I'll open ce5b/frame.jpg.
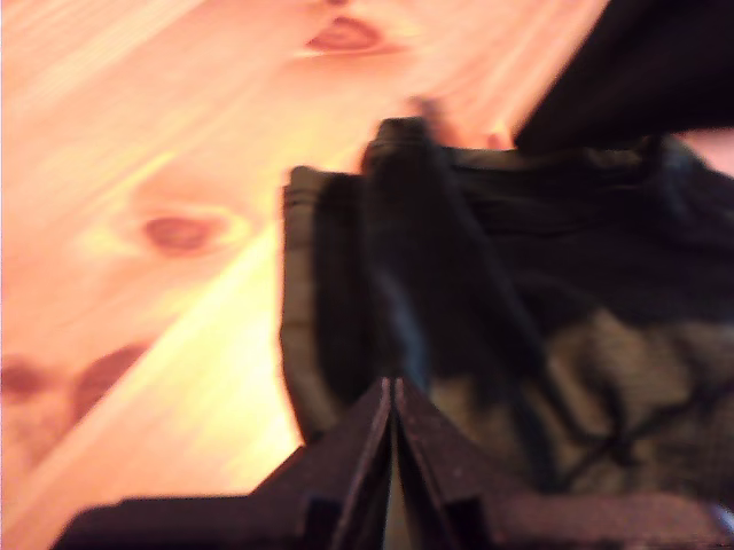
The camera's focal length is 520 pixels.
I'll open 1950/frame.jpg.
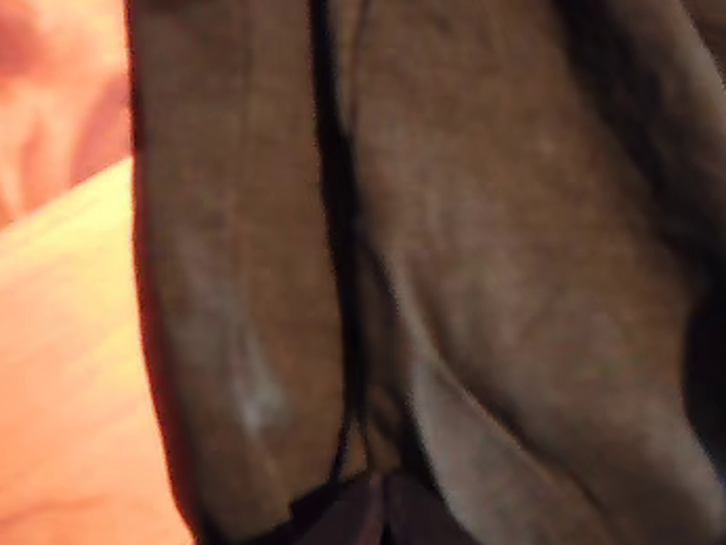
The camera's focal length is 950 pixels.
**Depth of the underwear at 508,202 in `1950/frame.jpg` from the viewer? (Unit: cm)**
14.4 centimetres

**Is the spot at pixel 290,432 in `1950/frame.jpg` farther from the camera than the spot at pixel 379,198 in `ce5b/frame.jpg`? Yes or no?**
no

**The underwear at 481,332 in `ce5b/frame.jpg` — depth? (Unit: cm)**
20.6 centimetres

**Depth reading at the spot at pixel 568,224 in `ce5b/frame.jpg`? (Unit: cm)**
23.7 centimetres

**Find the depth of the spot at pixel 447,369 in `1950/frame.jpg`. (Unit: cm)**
13.4 centimetres

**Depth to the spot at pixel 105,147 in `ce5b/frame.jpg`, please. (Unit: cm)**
20.0 centimetres

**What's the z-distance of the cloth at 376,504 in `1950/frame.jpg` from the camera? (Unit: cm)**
11.7 centimetres

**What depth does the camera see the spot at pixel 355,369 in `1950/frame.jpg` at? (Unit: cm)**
13.3 centimetres

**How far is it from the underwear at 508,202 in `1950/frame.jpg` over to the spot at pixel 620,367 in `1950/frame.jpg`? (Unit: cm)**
3.0 centimetres

